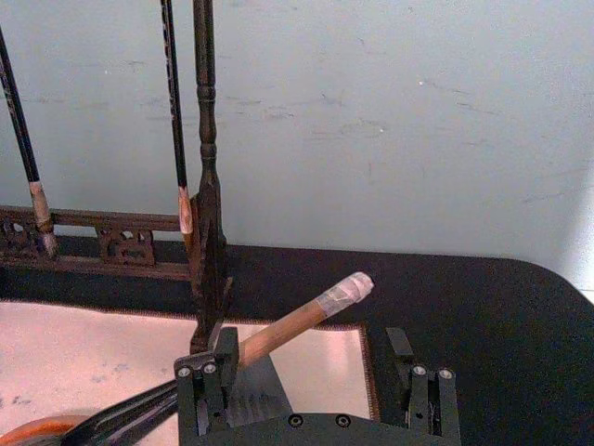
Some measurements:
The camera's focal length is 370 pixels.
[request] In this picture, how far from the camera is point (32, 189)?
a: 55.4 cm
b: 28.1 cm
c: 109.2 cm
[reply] b
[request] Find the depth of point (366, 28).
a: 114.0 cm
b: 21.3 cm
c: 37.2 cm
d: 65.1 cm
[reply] c
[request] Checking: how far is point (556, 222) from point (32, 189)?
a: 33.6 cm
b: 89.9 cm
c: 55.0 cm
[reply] c
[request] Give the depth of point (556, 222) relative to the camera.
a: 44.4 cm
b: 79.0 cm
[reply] a
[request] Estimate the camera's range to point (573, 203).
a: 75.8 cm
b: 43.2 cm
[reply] b
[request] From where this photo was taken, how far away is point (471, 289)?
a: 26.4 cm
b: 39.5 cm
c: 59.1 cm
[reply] b
